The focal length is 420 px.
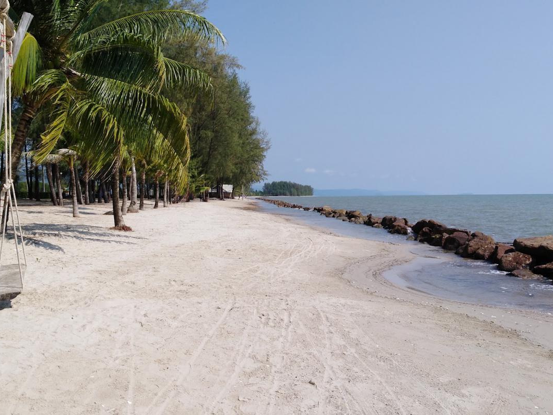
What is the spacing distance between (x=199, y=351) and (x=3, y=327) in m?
2.29

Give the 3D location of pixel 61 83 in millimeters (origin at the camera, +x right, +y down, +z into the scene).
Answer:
(-5295, -3042, 10143)

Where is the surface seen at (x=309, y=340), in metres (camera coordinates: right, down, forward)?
(0.40, 1.62, 5.14)

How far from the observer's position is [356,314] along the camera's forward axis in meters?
6.40

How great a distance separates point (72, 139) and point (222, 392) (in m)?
21.2

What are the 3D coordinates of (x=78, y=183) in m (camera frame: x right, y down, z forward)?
(-15.29, -1.86, 31.86)

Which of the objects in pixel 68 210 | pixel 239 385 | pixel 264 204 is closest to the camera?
pixel 239 385

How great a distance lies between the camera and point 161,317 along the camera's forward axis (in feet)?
18.2

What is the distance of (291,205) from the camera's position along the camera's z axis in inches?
2982

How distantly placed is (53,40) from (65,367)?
31.9 feet

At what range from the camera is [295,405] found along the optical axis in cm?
357

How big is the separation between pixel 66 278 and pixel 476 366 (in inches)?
251

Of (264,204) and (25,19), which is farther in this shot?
(264,204)

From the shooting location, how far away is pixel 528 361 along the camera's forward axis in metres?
5.02

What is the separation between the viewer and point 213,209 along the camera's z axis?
33.3 meters

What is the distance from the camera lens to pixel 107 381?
3.73 meters

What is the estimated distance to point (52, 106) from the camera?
37.6ft

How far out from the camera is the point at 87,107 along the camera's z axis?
32.6 ft

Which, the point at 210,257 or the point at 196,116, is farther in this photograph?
the point at 196,116

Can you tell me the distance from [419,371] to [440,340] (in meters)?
1.22

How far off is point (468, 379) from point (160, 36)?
37.8ft

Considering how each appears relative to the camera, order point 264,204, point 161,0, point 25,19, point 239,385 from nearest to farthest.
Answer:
point 239,385
point 25,19
point 161,0
point 264,204

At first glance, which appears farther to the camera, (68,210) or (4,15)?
(68,210)
